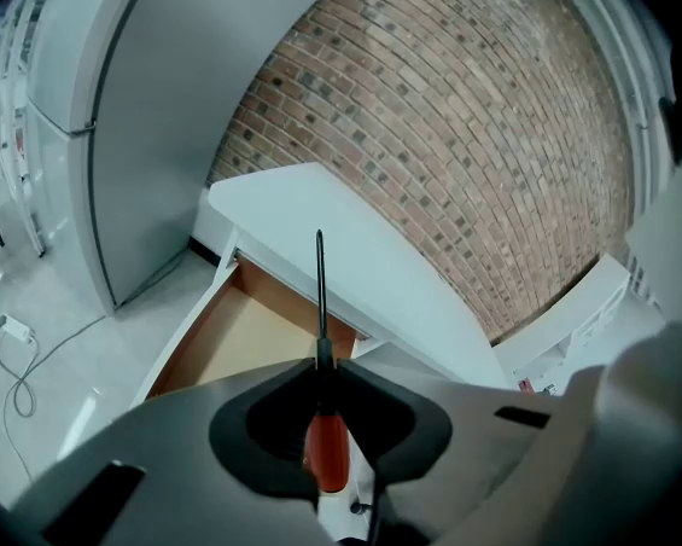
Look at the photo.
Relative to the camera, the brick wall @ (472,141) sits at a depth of 54.3 cm.
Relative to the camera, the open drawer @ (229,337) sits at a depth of 31.4 cm.
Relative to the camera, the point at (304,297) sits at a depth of 31.5 cm.
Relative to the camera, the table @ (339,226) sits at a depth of 32.6 cm.
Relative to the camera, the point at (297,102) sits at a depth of 50.1 cm.
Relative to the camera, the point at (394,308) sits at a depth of 26.3 cm.
